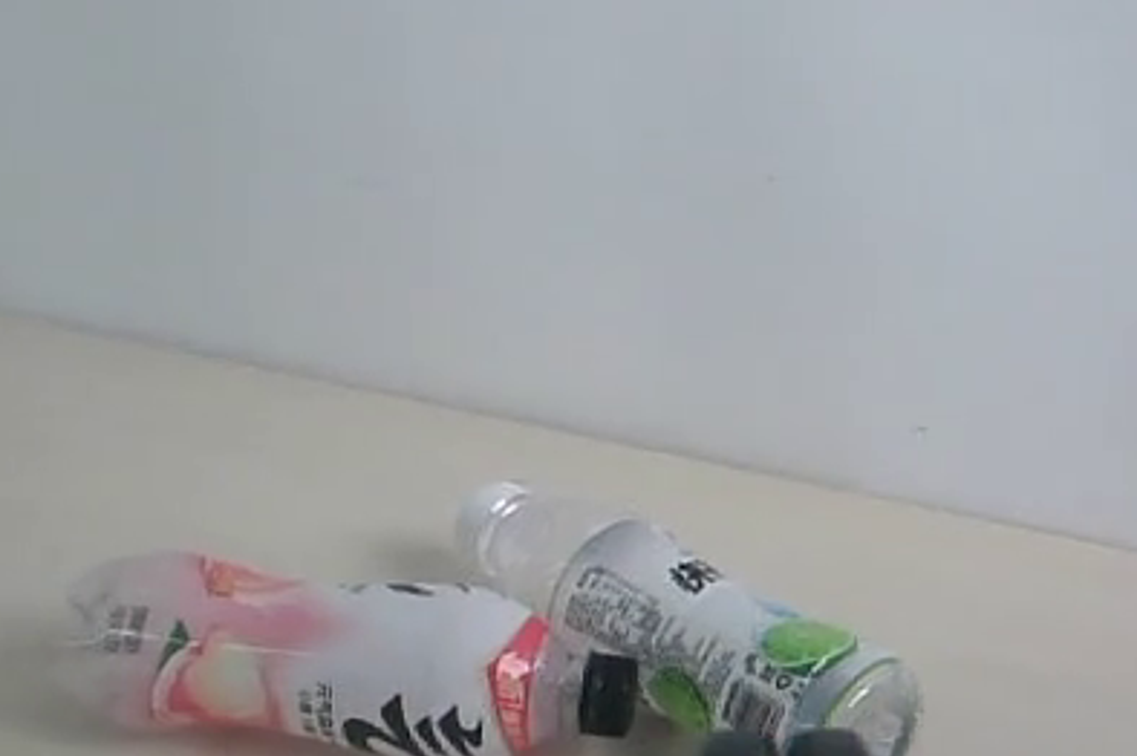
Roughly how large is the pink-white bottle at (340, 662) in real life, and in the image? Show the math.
Physical span ≈ 20.3 cm
Opposite edges: (77, 629), (635, 699)
Span in pixels = √((635 - 77)² + (699 - 629)²) = 562 px
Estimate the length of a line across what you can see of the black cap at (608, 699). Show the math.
Physical span ≈ 2.9 cm
Opposite edges: (603, 737), (614, 657)
Span in pixels = √((614 - 603)² + (737 - 657)²) = 81 px
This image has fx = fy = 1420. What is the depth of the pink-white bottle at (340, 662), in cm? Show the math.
Distance = focal length × physical span / span in pixels = 1420 × 20.3 / 562 = 51.3 cm
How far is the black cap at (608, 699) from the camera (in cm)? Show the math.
Distance = focal length × physical span / span in pixels = 1420 × 2.9 / 81 = 50.8 cm
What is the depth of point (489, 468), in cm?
76.0
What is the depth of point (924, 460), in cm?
76.0
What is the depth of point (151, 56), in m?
0.77
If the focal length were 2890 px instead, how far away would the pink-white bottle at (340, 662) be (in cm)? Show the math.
Distance = focal length × physical span / span in pixels = 2890 × 20.3 / 562 = 104.4 cm
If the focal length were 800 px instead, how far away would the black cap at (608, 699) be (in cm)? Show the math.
Distance = focal length × physical span / span in pixels = 800 × 2.9 / 81 = 28.6 cm
